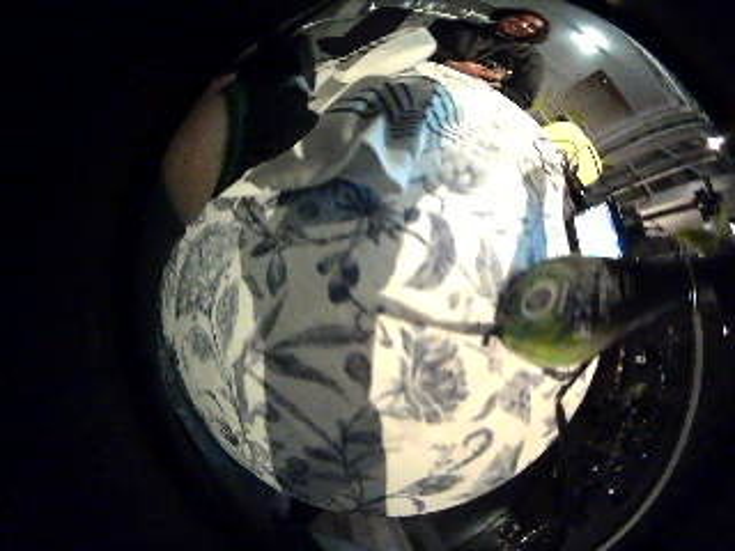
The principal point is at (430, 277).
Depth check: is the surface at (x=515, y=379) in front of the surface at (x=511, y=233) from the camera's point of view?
Yes
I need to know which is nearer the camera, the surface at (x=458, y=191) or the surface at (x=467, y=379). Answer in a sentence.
Between the surface at (x=458, y=191) and the surface at (x=467, y=379), the lens is nearest to the surface at (x=467, y=379).
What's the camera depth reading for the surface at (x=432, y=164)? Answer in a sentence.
The depth at the surface at (x=432, y=164) is 18.4 centimetres.
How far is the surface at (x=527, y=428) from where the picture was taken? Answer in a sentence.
The surface at (x=527, y=428) appears at a camera distance of 15.8 centimetres.
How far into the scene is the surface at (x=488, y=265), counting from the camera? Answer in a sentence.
The range from the camera to the surface at (x=488, y=265) is 18.0 centimetres.
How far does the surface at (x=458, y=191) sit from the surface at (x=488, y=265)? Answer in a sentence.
The estimated distance from the surface at (x=458, y=191) to the surface at (x=488, y=265) is 8.4 centimetres.
